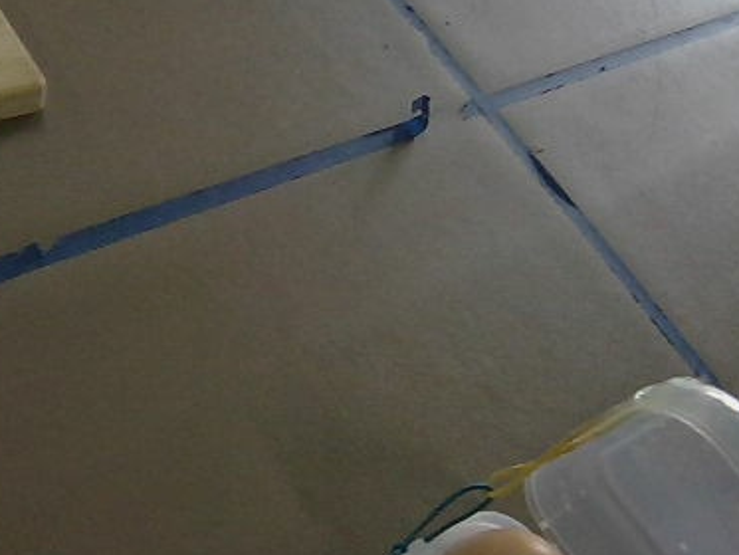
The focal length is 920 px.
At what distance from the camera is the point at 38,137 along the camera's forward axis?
37.1cm

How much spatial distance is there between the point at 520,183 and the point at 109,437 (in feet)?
0.823

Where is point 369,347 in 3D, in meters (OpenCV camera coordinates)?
(0.000, 0.030, 0.390)

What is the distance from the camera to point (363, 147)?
1.458 feet

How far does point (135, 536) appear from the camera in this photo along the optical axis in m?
0.313

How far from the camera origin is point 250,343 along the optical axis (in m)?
0.367

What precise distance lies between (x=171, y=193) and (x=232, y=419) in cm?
10.2

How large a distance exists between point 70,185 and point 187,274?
6.0cm

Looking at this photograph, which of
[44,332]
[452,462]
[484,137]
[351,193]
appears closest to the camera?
[44,332]

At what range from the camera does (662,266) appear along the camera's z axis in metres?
0.492

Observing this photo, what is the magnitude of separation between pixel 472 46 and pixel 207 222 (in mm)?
209

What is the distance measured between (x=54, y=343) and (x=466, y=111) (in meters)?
0.253

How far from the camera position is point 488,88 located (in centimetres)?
50.4

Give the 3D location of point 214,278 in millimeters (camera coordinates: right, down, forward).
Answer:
(-63, 0, 374)

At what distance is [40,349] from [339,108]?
0.193 m

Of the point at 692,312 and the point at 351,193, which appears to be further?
the point at 692,312

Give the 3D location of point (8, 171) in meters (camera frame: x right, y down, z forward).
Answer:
(-0.143, -0.042, 0.359)

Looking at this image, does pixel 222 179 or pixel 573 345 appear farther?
pixel 573 345

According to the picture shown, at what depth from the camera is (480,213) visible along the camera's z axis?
455mm

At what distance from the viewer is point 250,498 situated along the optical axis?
0.337 metres

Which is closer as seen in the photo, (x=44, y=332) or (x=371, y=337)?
(x=44, y=332)

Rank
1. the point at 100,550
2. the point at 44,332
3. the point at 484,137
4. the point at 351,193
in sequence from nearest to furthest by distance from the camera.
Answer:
the point at 100,550 → the point at 44,332 → the point at 351,193 → the point at 484,137

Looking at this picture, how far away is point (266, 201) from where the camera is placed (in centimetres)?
40.4
